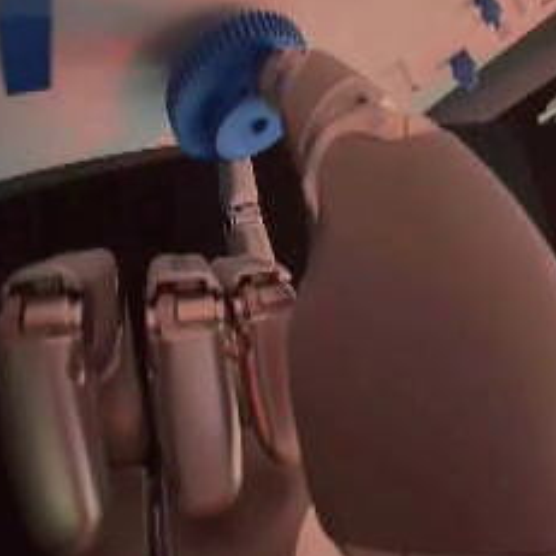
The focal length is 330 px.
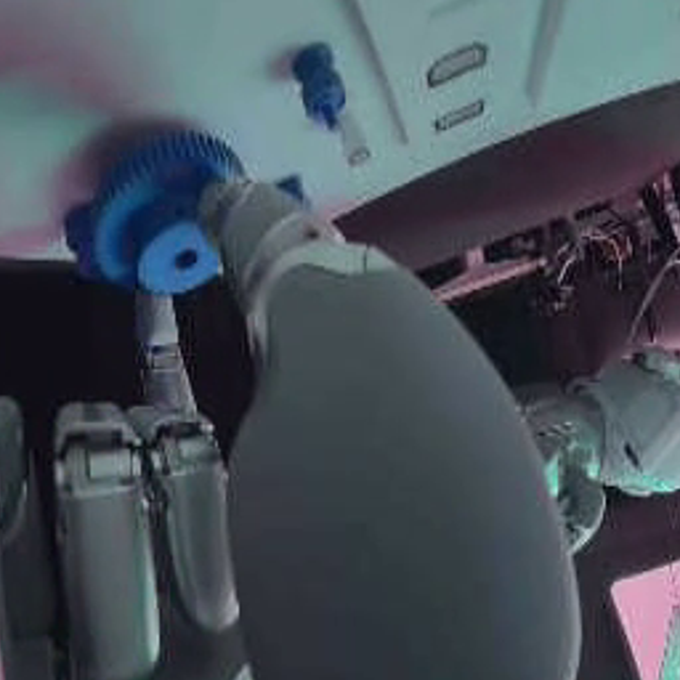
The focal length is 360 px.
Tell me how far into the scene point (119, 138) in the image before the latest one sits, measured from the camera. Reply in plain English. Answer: 5.6 in or so.
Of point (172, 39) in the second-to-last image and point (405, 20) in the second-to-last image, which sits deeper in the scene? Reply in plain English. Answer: Looks like point (405, 20) in the second-to-last image.
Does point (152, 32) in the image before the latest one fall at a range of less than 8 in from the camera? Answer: yep
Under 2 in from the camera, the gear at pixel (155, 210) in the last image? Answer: nope
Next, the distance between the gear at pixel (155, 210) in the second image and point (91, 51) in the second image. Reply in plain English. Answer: Best guess: 2.1 in.
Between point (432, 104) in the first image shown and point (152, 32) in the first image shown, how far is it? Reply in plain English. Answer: Around 12.4 in.
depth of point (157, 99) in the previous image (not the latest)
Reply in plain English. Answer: 5.1 in from the camera.
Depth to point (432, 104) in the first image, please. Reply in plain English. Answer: Approximately 12.2 in.
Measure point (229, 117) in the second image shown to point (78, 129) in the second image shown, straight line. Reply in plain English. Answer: Roughly 2.1 in in a straight line.
